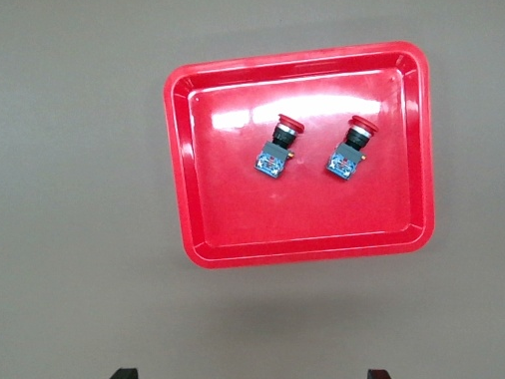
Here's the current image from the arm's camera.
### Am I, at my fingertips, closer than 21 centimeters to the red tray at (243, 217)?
Nope

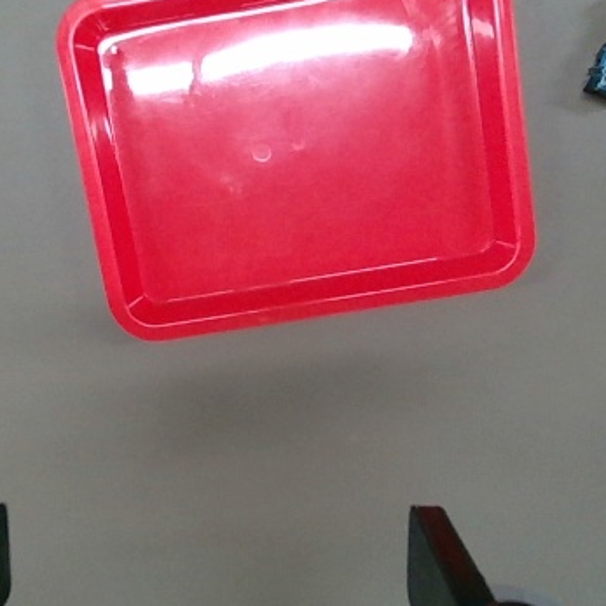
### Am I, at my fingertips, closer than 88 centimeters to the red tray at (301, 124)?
Yep

